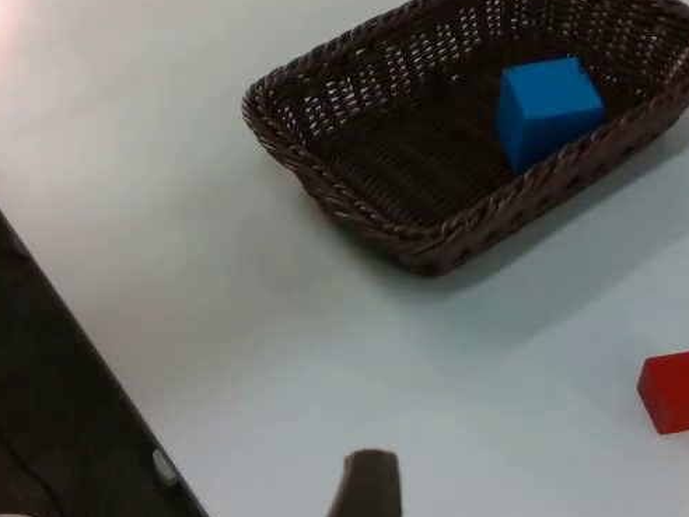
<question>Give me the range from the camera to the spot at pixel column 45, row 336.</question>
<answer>1.447 metres</answer>
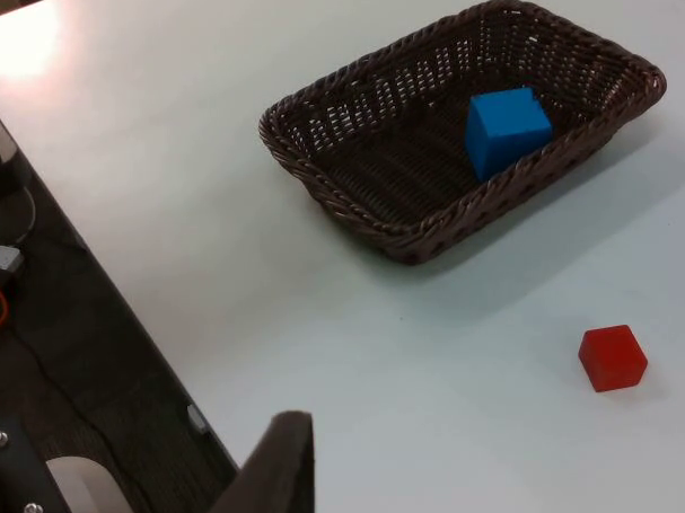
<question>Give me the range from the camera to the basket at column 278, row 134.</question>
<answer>0.534 metres</answer>
